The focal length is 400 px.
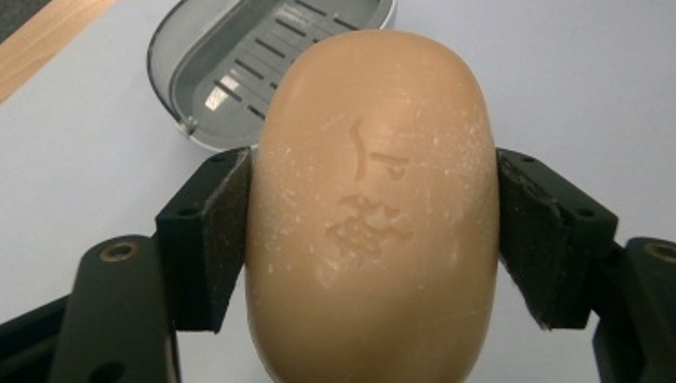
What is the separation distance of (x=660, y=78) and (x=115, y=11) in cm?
34.5

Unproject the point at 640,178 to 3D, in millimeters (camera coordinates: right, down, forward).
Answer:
(165, -7, 211)

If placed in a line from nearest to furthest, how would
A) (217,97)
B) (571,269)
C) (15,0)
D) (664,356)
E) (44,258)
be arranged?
(664,356)
(571,269)
(217,97)
(44,258)
(15,0)

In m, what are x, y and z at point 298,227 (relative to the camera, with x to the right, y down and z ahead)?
(-0.007, 0.007, 0.075)

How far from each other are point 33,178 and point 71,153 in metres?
0.027

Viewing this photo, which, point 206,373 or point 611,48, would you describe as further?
point 611,48

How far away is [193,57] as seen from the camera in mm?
200

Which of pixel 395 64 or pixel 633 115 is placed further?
pixel 633 115

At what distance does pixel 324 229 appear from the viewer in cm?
7.3

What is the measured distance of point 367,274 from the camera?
0.233 ft

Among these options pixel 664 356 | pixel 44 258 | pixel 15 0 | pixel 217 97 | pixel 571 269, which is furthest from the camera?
pixel 15 0

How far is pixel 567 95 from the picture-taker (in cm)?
22.5

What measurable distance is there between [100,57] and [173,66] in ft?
0.330

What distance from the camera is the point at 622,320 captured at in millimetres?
64

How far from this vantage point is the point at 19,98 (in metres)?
0.255

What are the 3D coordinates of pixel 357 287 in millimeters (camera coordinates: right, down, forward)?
(3, 17, 71)

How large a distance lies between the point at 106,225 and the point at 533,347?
24.0 cm

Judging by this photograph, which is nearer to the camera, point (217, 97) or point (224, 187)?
point (224, 187)

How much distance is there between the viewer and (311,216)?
2.95 inches

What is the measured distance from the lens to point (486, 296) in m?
0.081

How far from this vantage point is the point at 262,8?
0.214 m

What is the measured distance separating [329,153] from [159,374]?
0.154ft

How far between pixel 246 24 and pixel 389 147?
170mm
